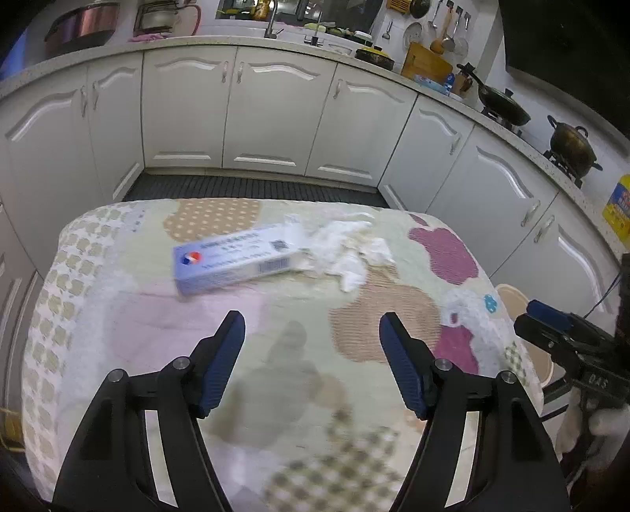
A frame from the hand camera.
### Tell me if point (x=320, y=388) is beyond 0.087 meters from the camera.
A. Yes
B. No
A

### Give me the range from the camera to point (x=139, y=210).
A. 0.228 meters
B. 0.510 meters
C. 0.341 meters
A

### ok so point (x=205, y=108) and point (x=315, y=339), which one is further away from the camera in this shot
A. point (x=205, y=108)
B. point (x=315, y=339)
A

